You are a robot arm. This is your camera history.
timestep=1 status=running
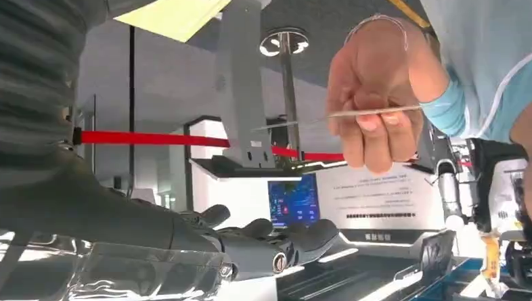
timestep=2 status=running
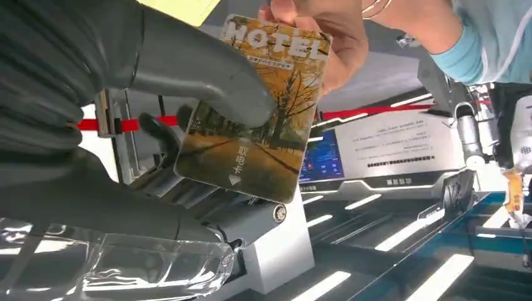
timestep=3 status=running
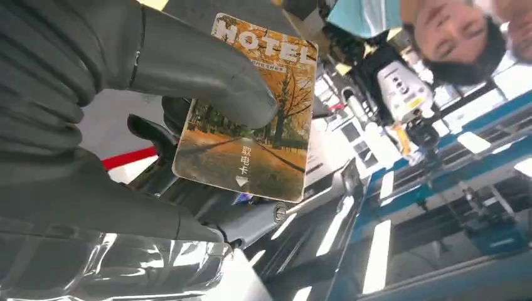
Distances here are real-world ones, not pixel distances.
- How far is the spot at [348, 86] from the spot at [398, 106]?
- 0.37 meters
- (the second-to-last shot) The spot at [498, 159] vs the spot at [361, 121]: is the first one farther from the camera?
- no
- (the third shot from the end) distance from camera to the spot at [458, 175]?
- 1.65 meters
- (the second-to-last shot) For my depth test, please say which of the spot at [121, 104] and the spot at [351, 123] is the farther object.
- the spot at [351, 123]
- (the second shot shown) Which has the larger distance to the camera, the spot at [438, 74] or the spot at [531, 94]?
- the spot at [438, 74]
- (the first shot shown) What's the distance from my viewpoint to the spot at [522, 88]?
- 0.55 meters
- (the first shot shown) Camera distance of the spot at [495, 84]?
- 0.57 meters
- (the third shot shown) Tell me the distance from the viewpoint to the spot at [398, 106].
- 1.88 meters
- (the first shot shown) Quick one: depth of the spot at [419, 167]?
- 3.21 meters
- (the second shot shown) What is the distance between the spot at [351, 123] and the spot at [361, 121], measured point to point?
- 0.36 meters
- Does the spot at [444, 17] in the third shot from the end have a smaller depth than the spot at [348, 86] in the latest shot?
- yes
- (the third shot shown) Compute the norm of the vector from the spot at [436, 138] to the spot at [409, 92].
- 0.48 meters
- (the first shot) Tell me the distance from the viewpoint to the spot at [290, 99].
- 2.15 meters
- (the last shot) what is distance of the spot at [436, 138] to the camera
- 2.05 meters
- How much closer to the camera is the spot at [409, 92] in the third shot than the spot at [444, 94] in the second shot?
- 1.27 meters
